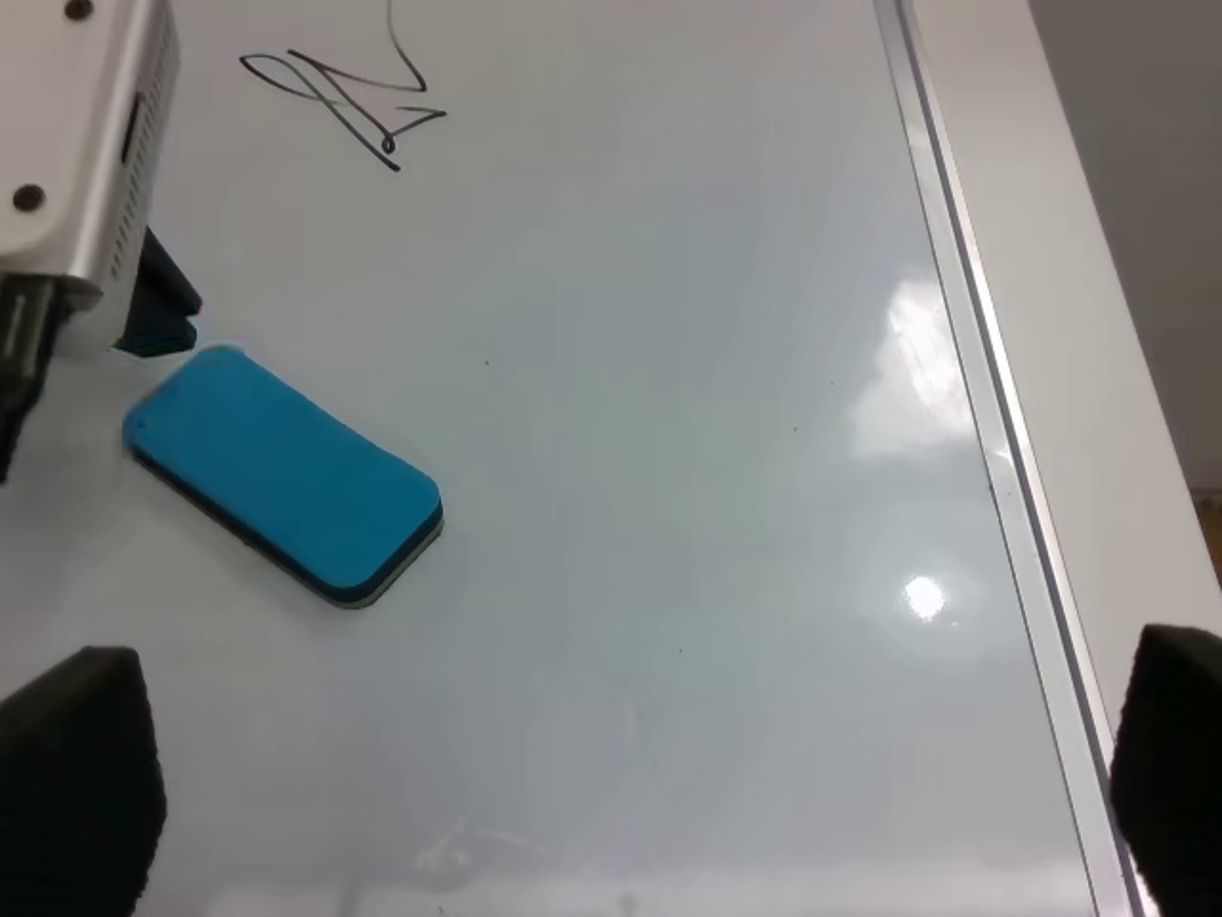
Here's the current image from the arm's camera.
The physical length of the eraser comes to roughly 11.2 centimetres.
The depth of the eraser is 39.2 centimetres.
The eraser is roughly 5.2 centimetres across.
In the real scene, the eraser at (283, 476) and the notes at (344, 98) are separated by 22.3 centimetres, point to point.
